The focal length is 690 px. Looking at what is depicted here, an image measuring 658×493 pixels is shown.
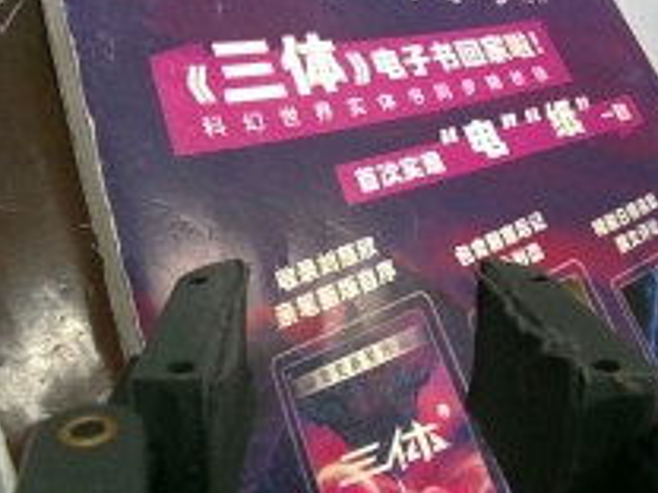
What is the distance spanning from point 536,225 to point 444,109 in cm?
3.7

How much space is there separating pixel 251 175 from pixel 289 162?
0.033 ft

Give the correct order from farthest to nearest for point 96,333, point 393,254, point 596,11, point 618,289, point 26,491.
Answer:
point 596,11 > point 618,289 > point 393,254 > point 96,333 > point 26,491

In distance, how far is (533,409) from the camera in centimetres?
8.1

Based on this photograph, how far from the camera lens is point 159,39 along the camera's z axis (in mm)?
145

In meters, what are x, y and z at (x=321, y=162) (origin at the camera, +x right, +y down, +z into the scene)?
(-0.002, -0.018, 0.151)

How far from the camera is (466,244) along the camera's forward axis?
0.524 feet

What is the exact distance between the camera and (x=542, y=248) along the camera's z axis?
170mm

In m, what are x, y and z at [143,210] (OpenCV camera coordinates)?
(-0.035, -0.007, 0.127)

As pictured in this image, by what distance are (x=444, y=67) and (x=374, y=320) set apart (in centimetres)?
7.8

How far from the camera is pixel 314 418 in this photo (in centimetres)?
12.5

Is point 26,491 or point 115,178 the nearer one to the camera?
point 26,491

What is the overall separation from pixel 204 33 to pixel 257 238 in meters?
0.050

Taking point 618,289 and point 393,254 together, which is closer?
point 393,254

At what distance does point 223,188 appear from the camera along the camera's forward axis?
0.138 m

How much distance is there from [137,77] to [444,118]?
0.077 metres

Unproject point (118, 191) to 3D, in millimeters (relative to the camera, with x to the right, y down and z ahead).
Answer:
(-39, -10, 127)

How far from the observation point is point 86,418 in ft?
0.228

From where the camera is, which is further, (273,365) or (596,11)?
(596,11)

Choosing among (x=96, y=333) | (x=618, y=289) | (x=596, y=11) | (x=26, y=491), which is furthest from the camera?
(x=596, y=11)

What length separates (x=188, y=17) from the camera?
15.1 cm

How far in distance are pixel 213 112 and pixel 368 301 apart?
0.051 metres

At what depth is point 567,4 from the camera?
0.720ft
